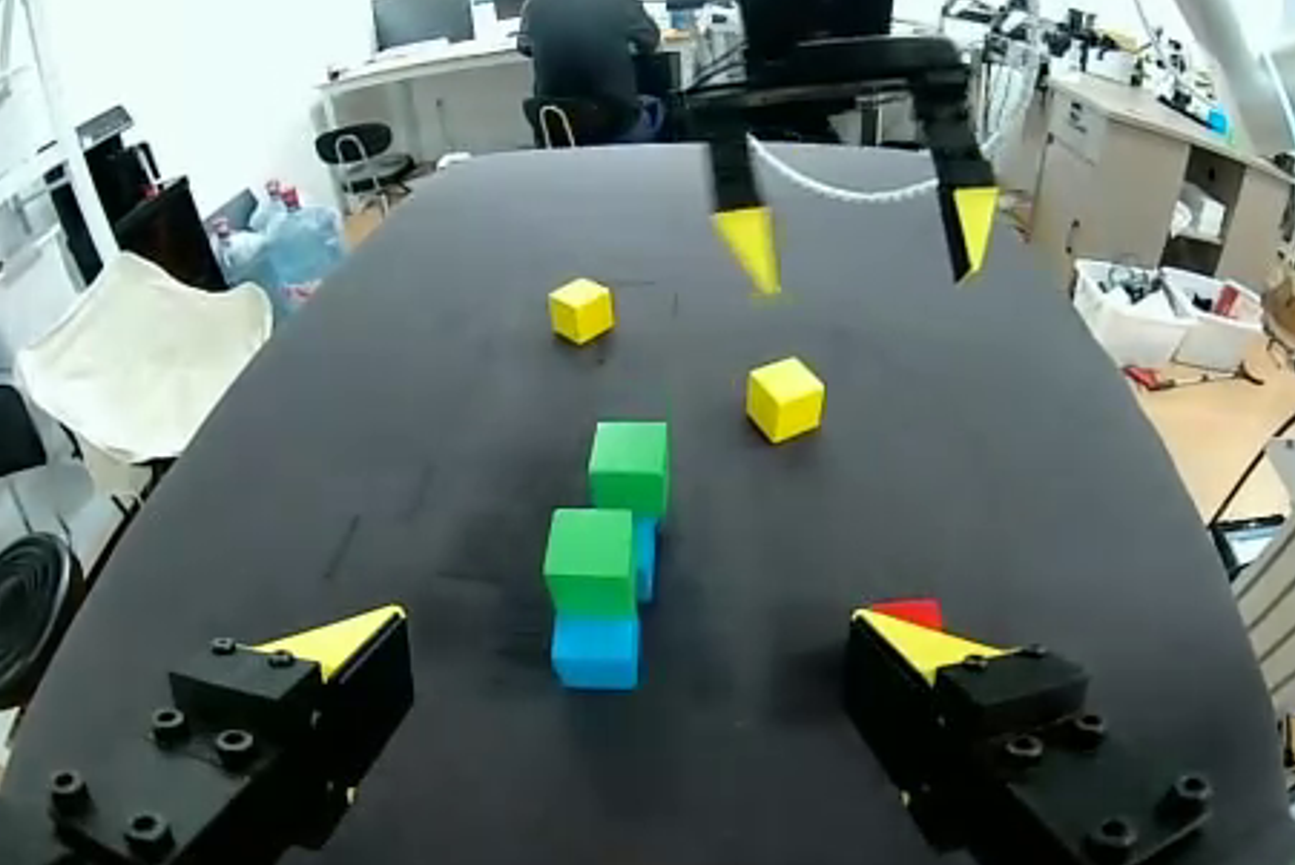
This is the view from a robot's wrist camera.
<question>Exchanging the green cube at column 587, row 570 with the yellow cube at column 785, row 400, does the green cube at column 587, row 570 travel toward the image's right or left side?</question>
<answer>right</answer>
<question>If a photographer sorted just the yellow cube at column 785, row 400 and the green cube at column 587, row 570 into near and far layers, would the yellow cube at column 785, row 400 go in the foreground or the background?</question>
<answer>the background</answer>
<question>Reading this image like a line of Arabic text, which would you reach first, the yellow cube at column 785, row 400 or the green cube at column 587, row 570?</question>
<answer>the yellow cube</answer>
